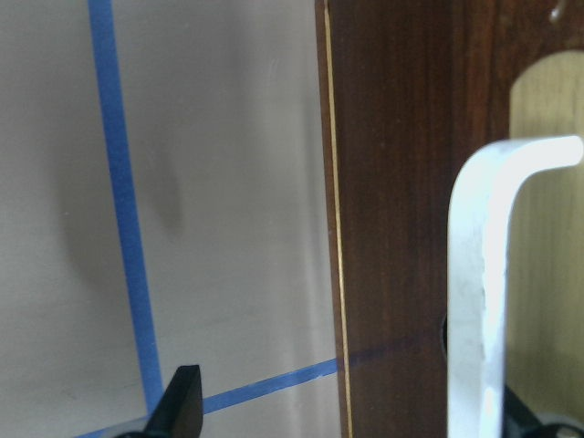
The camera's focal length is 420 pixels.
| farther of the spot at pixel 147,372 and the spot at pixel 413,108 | the spot at pixel 147,372 |
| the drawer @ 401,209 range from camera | 19.6cm |
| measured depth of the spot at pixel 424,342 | 19.6cm |
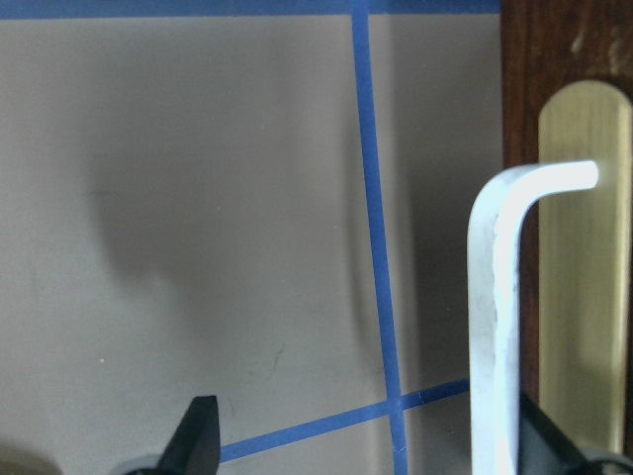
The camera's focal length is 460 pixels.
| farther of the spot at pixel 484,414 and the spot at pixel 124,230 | the spot at pixel 124,230 |
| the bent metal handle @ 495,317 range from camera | 12.9cm |
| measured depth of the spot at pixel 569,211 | 14.4cm |
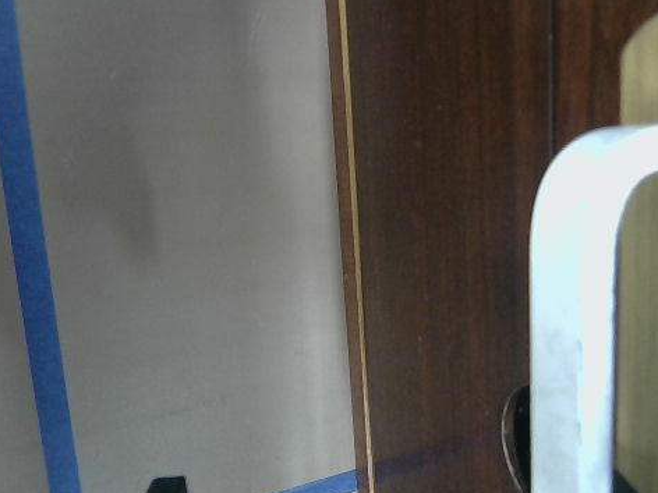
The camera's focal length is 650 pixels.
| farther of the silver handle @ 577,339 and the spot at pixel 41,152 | the spot at pixel 41,152 |
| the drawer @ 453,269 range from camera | 19.5cm |
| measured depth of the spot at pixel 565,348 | 10.9cm |
